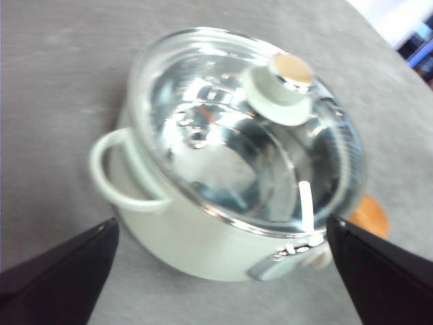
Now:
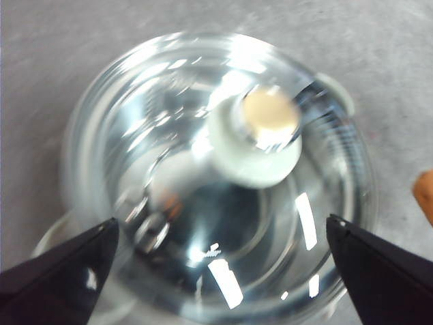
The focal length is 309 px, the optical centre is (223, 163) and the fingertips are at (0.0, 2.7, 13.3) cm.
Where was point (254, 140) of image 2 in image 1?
[284, 80]
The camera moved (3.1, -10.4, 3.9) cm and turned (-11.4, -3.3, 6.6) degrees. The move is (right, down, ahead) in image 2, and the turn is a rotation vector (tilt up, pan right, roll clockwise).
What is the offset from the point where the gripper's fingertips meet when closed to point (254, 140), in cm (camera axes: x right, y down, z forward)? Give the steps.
Match in image 1: (284, 80)
Lens distortion: small
Without the rotation = (284, 80) rotated by (11.4, 3.3, -6.6) degrees = (294, -1)
Disparity in y = -1 - 140 = -141 px
Pixels from centre = -1 - 163 = -164 px
Depth = (focal length × move down - pixels from centre × move ahead) / disparity = (309 × (-10.4) - (-164) × 3.9) / (-141) = (-3213.6 - (-639.6)) / (-141) = -2574 / (-141) = 18.3 cm
Right of the camera = (x - centre x) × depth / focal length = (254 - 223) × 18.3 / 309 = 1.8 cm
Down from the camera = (y - centre y) × depth / focal length = (140 - 163) × 18.3 / 309 = -1.4 cm
From the fingertips = (right, down, depth) - fingertips = (1.8, -1.4, 18.3) - (0.0, 2.7, 13.3) = (1.8, -4.1, 5.0) cm
Between the fingers? no
